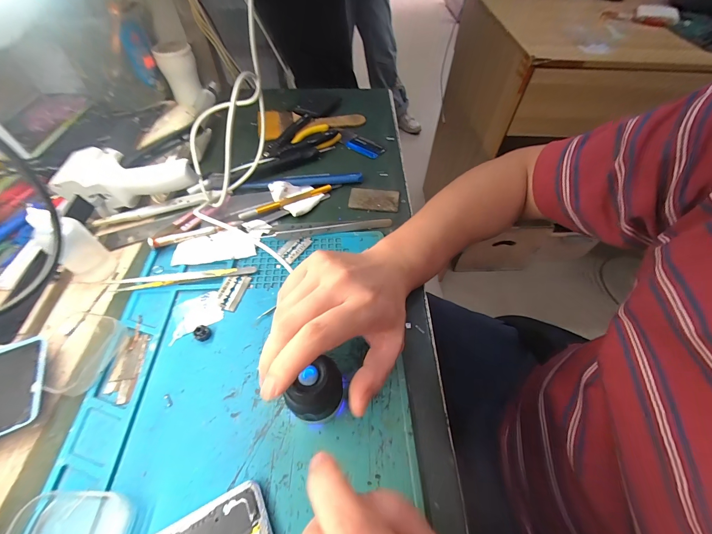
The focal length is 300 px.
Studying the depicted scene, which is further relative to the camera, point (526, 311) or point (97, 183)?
point (526, 311)

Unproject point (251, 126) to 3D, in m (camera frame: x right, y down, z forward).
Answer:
(-0.165, -0.222, 0.478)

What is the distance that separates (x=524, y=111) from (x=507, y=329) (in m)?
0.493

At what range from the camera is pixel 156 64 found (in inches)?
18.14

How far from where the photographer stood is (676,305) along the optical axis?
0.226 metres

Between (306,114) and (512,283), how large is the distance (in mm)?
1103

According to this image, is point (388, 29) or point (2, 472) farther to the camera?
point (388, 29)

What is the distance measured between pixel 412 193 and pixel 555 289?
0.823 metres

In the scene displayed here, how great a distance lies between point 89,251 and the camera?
296 mm

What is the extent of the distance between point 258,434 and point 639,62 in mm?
942

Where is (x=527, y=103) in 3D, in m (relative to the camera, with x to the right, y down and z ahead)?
(0.376, -0.357, 0.662)

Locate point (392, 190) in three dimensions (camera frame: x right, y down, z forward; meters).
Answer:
(0.047, -0.097, 0.383)

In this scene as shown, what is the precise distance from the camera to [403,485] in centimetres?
20.5

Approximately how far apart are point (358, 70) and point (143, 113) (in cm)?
183.6

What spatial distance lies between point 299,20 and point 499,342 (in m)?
0.951

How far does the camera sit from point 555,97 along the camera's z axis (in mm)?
652

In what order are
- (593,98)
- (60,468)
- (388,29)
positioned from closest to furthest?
(60,468), (593,98), (388,29)

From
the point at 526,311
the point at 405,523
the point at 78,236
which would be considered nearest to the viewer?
the point at 405,523

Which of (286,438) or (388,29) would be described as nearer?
(286,438)

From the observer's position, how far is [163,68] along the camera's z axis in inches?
18.09

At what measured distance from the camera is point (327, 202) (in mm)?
375

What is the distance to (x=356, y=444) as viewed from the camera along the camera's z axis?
0.220 metres

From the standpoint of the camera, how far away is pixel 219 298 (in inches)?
11.29
